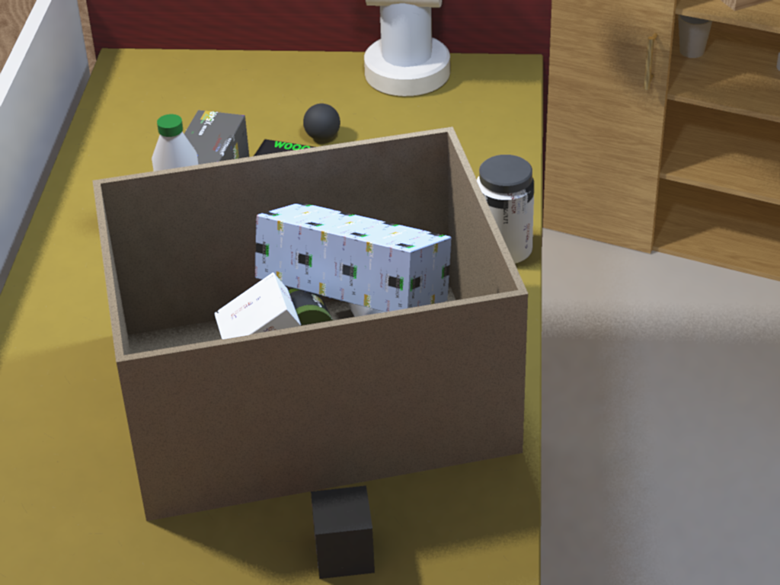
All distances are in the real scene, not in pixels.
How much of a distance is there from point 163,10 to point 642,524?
115.2 centimetres

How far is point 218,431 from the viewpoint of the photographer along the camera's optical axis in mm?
1570

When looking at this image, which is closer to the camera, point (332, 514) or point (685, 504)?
point (332, 514)

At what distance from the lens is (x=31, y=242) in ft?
6.536

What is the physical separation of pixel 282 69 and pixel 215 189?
1.917ft

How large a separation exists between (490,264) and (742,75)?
5.029ft

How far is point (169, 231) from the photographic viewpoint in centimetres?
176.7

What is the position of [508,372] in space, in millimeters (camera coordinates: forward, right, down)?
(1606, 120, 81)

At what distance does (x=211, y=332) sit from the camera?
6.053 ft

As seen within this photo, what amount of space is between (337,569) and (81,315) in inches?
20.21

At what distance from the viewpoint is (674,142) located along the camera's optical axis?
317.8 centimetres

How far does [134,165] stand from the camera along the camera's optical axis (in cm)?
211.5

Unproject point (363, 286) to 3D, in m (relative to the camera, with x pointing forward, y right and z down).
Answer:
(1.599, -0.026, -0.007)

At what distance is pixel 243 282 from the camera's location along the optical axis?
6.017 feet

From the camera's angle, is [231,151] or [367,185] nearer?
[367,185]

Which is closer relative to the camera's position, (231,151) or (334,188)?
(334,188)

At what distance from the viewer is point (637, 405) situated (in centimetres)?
287.8

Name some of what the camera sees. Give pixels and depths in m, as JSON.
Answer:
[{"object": "block", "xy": [343, 532], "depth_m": 1.521}]
